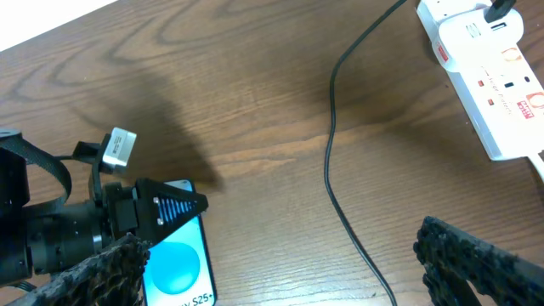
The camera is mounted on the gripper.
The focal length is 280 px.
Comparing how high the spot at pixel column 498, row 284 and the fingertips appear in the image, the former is lower.
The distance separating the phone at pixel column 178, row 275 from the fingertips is 28.7 cm.
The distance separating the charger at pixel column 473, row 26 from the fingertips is 30.3 cm.
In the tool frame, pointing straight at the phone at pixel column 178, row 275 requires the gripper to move down.
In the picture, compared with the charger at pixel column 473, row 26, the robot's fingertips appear lower.
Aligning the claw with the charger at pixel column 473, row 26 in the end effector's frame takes 19.6 cm right and 7.1 cm up.
